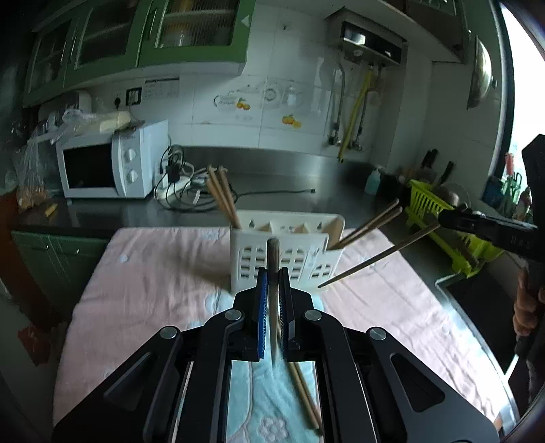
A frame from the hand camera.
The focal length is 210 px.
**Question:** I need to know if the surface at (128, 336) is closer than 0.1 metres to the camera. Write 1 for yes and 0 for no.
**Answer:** 0

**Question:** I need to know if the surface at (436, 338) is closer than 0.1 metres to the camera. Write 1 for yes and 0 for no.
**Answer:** 0

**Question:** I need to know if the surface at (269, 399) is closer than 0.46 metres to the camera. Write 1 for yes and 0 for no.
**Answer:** 1

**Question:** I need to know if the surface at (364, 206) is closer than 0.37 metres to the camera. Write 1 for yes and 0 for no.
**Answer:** 0

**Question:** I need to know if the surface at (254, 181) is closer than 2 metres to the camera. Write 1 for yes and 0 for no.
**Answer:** 1

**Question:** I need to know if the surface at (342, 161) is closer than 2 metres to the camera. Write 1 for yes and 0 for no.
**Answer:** 1

